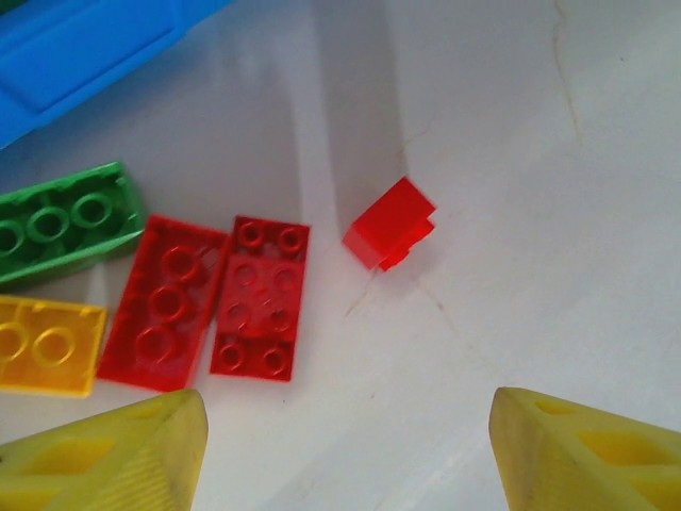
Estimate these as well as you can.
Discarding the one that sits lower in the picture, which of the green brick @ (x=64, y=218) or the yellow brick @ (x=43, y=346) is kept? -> the green brick
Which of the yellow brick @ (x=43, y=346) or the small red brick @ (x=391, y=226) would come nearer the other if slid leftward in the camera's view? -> the small red brick
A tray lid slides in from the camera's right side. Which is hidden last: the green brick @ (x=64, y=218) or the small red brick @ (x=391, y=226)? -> the green brick
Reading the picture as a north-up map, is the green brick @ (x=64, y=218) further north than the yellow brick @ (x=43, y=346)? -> yes
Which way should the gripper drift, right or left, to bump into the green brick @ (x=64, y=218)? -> left
